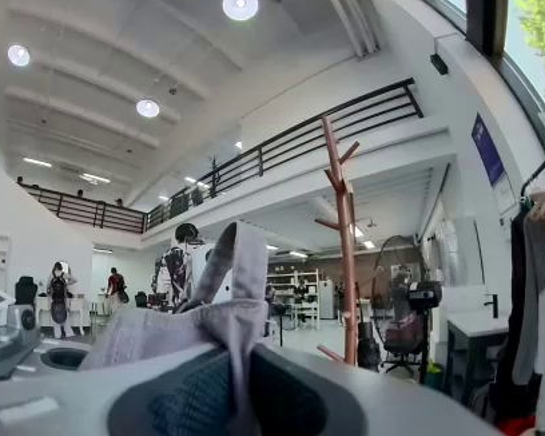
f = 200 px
[request] How far away does pixel (293, 171) sit from the point where this was shot?
[reply] Somewhere near 9.4 ft.
[request] What depth does the camera see the office chair near (402, 336) at?
[reply] 8.4 ft from the camera.
[request] checking depth order, pixel (396, 353) or pixel (112, 125) nearer the camera?
[reply] Pixel (396, 353) is closer.
[request] For the log: distance between pixel (138, 99) and the office chair near (402, 336)?
[reply] roughly 23.5 ft
[request] Could you estimate how far pixel (138, 99) is from the camera?
[reply] I'd say 13.1 ft.
[request] Determine the additional camera distance of pixel (215, 74) over pixel (400, 193).
[reply] Just about 2.8 ft.
